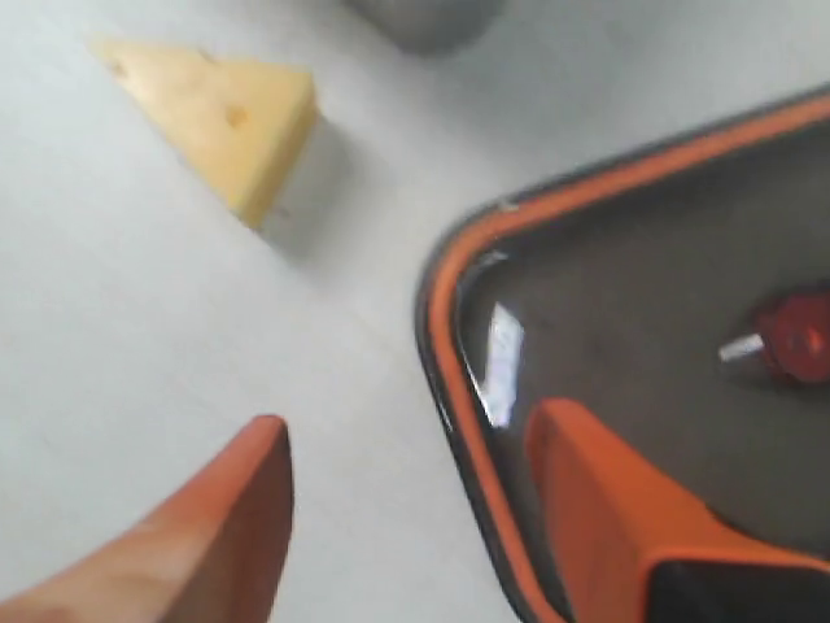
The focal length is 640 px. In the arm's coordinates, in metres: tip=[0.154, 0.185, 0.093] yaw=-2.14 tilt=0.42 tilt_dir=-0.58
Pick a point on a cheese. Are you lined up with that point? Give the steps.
Cheese: at (240, 117)
Where the gripper would land: (409, 399)
Offset right in the picture ≈ -0.054 m
Offset up in the picture ≈ 0.088 m
Picture right, in the arm's axes = (cos(yaw), sin(yaw)) = (cos(-2.14), sin(-2.14)) = (-0.539, -0.842)
Picture up, in the arm's axes = (-sin(yaw), cos(yaw)) = (0.842, -0.539)
Move = offset right × picture right + offset up × picture up = -0.054 × (-0.539, -0.842) + 0.088 × (0.842, -0.539) = (0.103, -0.002) m
Goal = tip + move = (0.154, 0.185) + (0.103, -0.002) = (0.257, 0.183) m
Length of the move = √(0.103² + (-0.002)²) = 0.103 m
Lined up (within 0.02 m)? 0.103 ≥ 0.02, so no
